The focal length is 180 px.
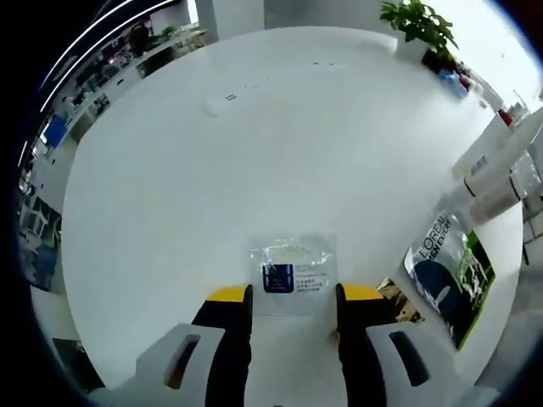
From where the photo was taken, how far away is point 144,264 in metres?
0.126

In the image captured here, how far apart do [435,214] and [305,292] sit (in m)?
0.157

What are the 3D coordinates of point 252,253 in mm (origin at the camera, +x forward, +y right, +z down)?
(134, -29, 35)

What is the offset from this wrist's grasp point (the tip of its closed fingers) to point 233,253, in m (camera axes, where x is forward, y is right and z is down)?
(0.010, -0.042, -0.016)

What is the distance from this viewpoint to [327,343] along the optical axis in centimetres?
10.5

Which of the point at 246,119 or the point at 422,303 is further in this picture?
the point at 246,119

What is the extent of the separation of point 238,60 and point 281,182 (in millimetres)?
368

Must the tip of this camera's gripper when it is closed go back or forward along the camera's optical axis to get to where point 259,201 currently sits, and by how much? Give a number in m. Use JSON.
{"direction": "forward", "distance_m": 0.028}

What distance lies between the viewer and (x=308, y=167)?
6.55 inches

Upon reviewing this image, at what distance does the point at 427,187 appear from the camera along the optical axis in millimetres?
160

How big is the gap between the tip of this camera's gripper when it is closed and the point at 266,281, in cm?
1.5

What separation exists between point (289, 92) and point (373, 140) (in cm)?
13.8

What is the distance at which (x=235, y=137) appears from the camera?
0.183 meters

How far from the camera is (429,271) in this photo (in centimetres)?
12.0

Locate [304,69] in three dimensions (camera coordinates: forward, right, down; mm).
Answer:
(264, 27, -265)

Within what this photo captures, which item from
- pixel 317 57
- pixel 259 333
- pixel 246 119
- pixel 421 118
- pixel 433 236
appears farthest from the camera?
pixel 317 57

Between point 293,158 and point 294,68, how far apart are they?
240 mm

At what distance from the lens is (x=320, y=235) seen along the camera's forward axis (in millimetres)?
140

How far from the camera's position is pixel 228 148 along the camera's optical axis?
0.581ft

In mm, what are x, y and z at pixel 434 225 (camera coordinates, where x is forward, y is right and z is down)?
(140, 150, 18)

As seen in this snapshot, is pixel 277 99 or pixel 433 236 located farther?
pixel 277 99

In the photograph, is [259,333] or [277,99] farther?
[277,99]

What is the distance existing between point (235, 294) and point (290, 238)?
0.064 m

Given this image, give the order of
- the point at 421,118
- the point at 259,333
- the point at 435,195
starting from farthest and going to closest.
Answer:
the point at 421,118 > the point at 435,195 > the point at 259,333

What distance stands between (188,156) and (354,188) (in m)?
0.180

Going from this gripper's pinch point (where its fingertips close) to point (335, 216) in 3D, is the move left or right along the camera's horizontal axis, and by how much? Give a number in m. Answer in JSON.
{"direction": "right", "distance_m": 0.041}

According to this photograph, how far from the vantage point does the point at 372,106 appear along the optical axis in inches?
8.51
